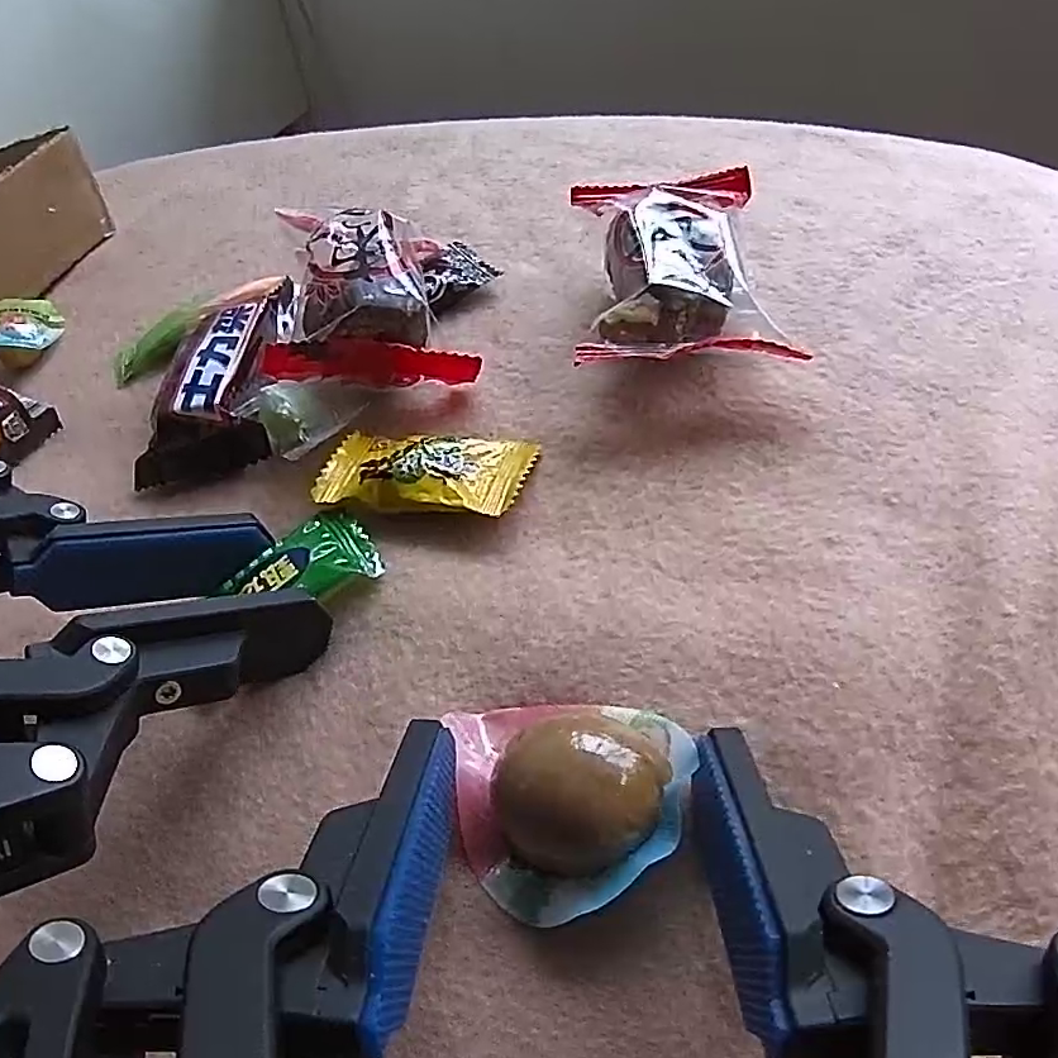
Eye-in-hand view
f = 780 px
The estimated width of the brown egg-shaped snack is 25 millimetres.
In the depth comparison of the brown egg-shaped snack and the yellow foil candy packet, the closer one is the brown egg-shaped snack.
